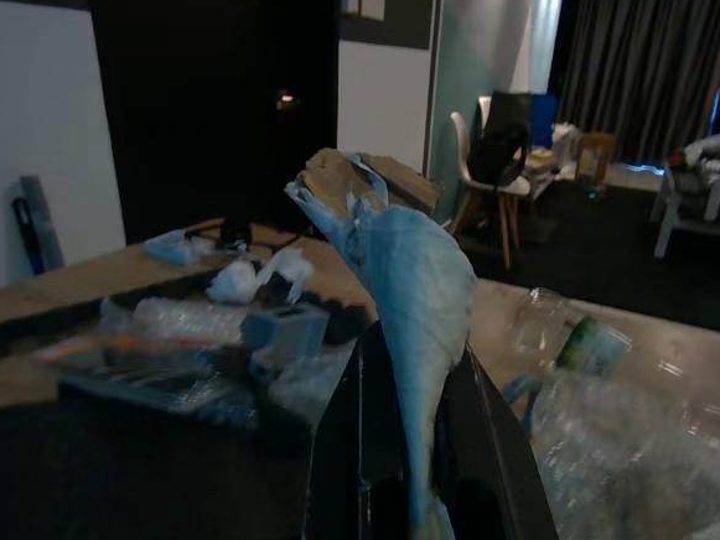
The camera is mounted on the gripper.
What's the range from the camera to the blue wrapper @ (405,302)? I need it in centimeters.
~8.0 cm
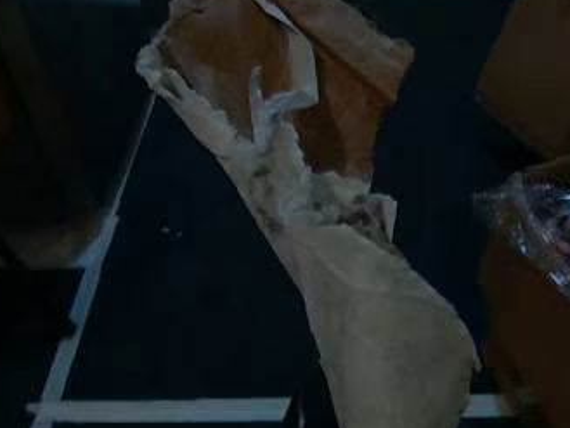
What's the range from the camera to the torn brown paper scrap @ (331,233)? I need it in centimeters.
~7.5 cm
